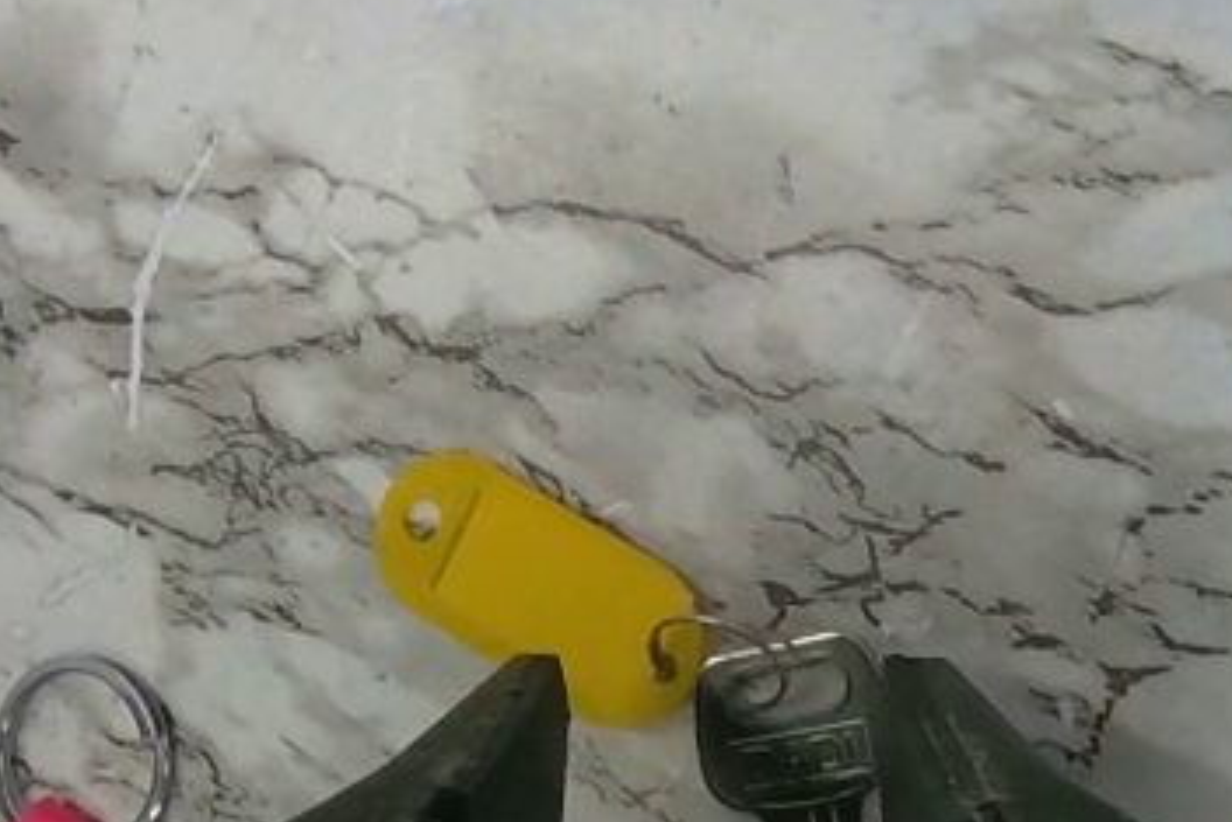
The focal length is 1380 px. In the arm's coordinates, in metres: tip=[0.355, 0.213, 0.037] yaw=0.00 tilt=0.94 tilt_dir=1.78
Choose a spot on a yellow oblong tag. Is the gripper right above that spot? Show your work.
Yellow oblong tag: pixel (484, 557)
Spot straight below the gripper: (773, 663)
Error right in the picture: about -0.037 m
Error up in the picture: about 0.014 m
Picture right, in the arm's axes = (cos(yaw), sin(yaw)) = (cos(0.00), sin(0.00)) = (1.000, 0.000)
Picture up, in the arm's axes = (-sin(yaw), cos(yaw)) = (0.000, 1.000)
Move = error right * picture right + error up * picture up = -0.037 * (1.000, 0.000) + 0.014 * (0.000, 1.000) = (-0.037, 0.014) m
Goal = tip + move = (0.355, 0.213) + (-0.037, 0.014) = (0.318, 0.227) m
Length of the move = sqrt((-0.037)^2 + 0.014^2) = 0.040 m
Lined up (within 0.02 m)? 0.040 >= 0.02, so no
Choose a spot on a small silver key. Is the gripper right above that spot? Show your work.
Small silver key: pixel (789, 711)
Spot straight below the gripper: (773, 663)
Error right in the picture: about 0.002 m
Error up in the picture: about -0.006 m
Picture right, in the arm's axes = (cos(yaw), sin(yaw)) = (cos(0.00), sin(0.00)) = (1.000, 0.000)
Picture up, in the arm's axes = (-sin(yaw), cos(yaw)) = (0.000, 1.000)
Move = error right * picture right + error up * picture up = 0.002 * (1.000, 0.000) + (-0.006) * (0.000, 1.000) = (0.002, -0.006) m
Goal = tip + move = (0.355, 0.213) + (0.002, -0.006) = (0.357, 0.207) m
Length of the move = sqrt(0.002^2 + (-0.006)^2) = 0.006 m
Lined up (within 0.02 m)? 0.006 < 0.02, so yes
